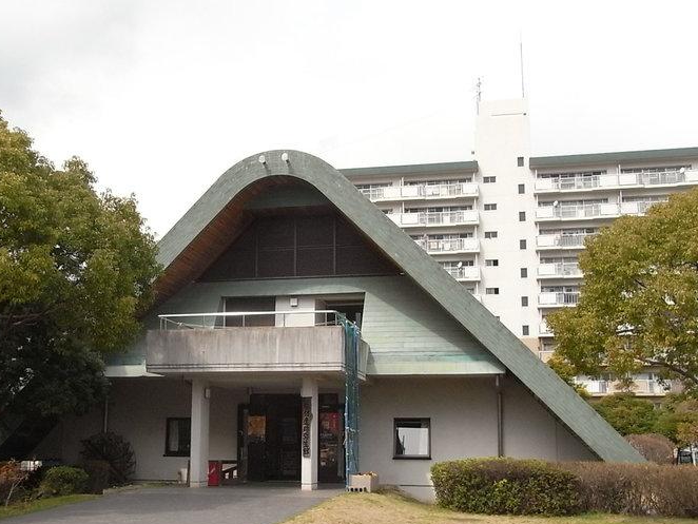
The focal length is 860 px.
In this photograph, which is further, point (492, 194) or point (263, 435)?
point (492, 194)

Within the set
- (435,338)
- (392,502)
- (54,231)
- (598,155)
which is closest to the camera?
(54,231)

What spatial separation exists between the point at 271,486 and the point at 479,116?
49783 mm

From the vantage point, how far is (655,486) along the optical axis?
19.0m

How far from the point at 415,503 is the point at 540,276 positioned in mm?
44398

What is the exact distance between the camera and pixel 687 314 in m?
16.5

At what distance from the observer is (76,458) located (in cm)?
2544

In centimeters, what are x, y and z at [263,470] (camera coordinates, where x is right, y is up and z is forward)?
(-256, -623, 2515)

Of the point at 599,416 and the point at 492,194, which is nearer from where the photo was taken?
the point at 599,416

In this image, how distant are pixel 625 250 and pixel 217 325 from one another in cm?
1041

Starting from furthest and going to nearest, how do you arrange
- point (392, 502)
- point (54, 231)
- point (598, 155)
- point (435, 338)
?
point (598, 155) → point (435, 338) → point (392, 502) → point (54, 231)

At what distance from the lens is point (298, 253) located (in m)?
25.9

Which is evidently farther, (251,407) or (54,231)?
(251,407)

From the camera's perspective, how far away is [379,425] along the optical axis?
24.8 metres

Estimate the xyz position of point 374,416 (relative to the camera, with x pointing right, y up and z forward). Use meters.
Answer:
(0.75, -4.54, 24.90)

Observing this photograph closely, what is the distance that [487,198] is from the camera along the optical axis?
221ft

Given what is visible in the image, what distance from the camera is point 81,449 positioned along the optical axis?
24.9m

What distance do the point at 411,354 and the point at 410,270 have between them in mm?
2502

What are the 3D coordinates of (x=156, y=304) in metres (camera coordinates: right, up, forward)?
(-5.86, -1.29, 25.82)

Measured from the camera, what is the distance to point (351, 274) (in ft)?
83.8

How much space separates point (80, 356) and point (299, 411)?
673 centimetres

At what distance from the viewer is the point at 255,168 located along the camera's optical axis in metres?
23.7

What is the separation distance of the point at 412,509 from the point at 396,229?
24.5 ft
